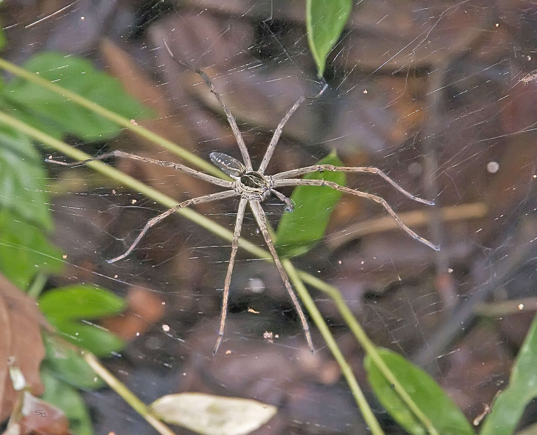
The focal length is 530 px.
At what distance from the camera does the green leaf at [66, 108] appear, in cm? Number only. 10.2
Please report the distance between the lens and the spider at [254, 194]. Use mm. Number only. 102
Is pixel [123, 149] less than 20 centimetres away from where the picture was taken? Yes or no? Yes
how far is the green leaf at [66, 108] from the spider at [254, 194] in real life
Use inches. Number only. 1.6
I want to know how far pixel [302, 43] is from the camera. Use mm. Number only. 101
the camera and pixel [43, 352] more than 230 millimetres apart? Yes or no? No
